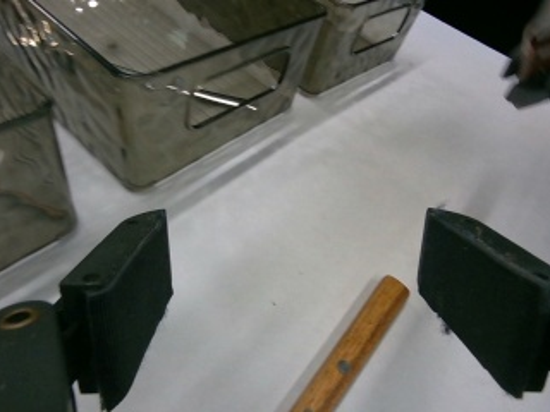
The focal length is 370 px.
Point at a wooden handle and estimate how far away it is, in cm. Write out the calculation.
Position in the image: (330, 381)
Edge pixels: (339, 342), (365, 359)
Apparent size = sqrt((365 - 339)^2 + (359 - 342)^2) = 31 px
Physical size ≈ 1.4 cm
Distance = focal length * physical size / apparent size = 370 * 1.4 / 31 = 16.7 cm
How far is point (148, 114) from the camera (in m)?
0.173
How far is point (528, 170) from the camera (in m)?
0.313
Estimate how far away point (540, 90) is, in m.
0.184
